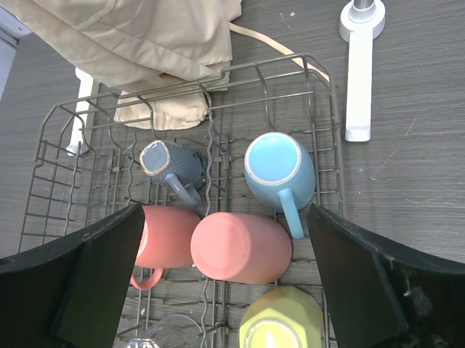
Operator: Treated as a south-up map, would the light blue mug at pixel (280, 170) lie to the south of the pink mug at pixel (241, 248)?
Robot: yes
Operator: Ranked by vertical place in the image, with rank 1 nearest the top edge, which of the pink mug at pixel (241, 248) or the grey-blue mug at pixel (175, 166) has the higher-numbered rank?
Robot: the pink mug
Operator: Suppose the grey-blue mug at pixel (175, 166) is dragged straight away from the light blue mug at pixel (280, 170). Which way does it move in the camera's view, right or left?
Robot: left
